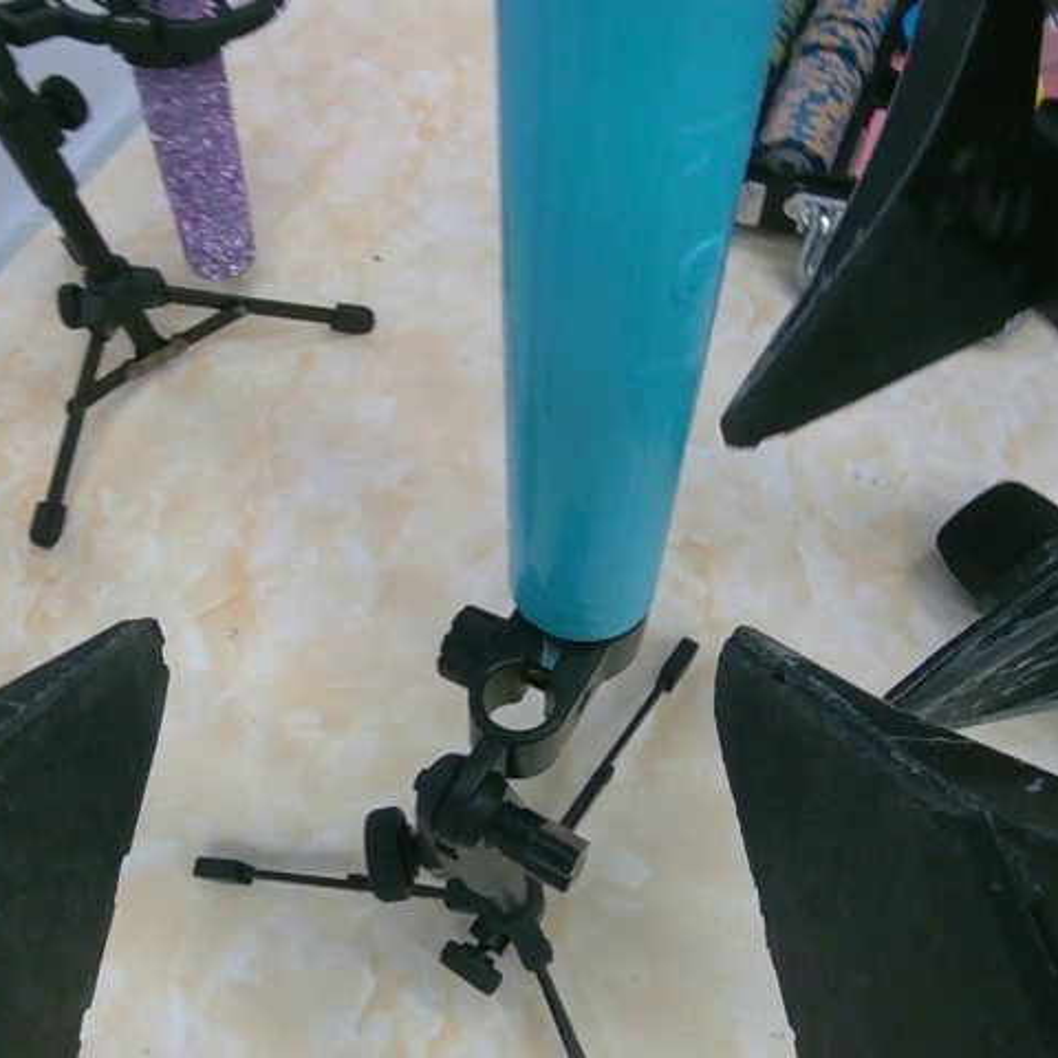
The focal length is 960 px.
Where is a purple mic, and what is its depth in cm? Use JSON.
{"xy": [184, 89], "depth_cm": 39.4}
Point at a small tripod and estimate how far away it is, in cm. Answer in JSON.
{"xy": [106, 303], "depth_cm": 44.1}
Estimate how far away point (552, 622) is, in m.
0.199
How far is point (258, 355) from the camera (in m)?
0.497
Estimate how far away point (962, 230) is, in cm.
20.7
